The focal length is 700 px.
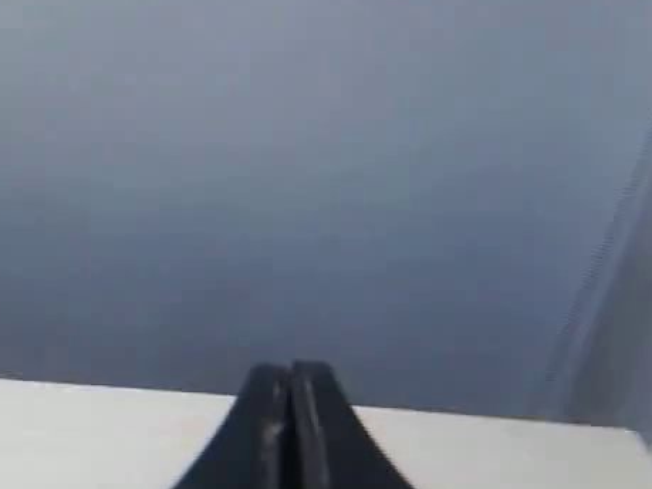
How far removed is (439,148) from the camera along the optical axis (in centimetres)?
79.0

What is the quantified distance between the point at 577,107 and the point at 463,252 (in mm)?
204

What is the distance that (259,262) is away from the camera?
0.826m

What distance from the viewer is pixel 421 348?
0.894 m

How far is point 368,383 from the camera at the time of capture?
910 millimetres

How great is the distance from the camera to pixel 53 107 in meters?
0.736

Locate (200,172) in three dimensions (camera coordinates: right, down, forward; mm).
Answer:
(-140, -80, 776)

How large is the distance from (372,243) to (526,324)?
0.228 metres

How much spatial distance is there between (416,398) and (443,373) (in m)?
0.051

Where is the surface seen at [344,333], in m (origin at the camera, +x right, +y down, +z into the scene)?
(0.023, 0.111, 0.876)

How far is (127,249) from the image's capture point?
803 mm

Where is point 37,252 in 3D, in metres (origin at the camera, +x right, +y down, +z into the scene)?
(-0.332, 0.009, 0.796)

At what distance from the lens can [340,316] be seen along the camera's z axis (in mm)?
865

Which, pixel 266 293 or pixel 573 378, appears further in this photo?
pixel 573 378

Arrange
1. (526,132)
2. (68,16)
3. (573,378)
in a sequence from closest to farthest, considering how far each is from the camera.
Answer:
(68,16) < (526,132) < (573,378)

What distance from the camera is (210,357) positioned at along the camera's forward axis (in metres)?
0.875

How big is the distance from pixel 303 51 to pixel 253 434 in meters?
0.683

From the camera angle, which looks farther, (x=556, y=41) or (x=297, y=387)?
(x=556, y=41)

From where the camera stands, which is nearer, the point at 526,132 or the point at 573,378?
the point at 526,132

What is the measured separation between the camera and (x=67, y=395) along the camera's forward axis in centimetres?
63.1

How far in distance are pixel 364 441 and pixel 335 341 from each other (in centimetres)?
79.5

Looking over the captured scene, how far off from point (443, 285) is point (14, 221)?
0.507m

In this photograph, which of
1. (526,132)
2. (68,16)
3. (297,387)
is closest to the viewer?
(297,387)
